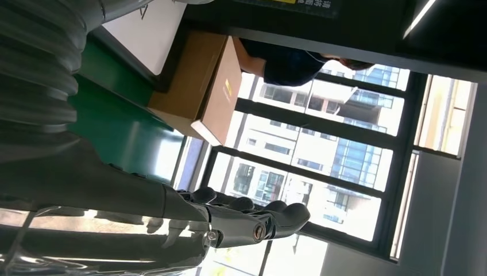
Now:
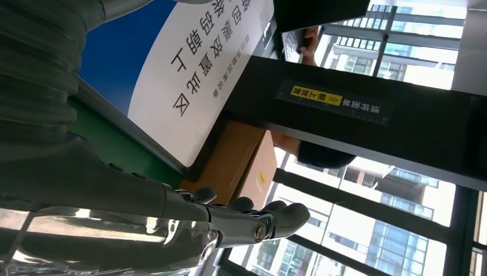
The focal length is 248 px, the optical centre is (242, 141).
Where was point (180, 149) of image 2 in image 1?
[147, 57]
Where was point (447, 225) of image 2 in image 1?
[395, 134]
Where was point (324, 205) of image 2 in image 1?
[291, 133]
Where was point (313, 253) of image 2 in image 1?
[284, 178]
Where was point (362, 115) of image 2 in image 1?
[315, 11]
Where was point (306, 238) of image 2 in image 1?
[277, 161]
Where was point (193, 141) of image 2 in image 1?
[158, 49]
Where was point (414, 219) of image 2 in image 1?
[369, 133]
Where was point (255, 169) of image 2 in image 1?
[221, 77]
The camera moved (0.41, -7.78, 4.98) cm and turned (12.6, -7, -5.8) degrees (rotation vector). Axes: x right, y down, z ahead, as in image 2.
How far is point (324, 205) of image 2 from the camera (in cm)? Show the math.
Same point in image 1: (291, 133)
Lens distortion: small
Without the rotation = (291, 133) rotated by (-12.6, 7, 5.8) degrees = (323, 196)
Disparity in y = 196 - 205 = -9 px, too small to triangulate
Estimated depth ≈ 226.2 cm
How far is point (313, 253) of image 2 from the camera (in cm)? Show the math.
Same point in image 1: (284, 178)
Lens distortion: small
Without the rotation = (284, 178) rotated by (-12.6, 7, 5.8) degrees = (312, 245)
Disparity in y = 245 - 253 = -8 px, too small to triangulate
Estimated depth ≈ 212.4 cm
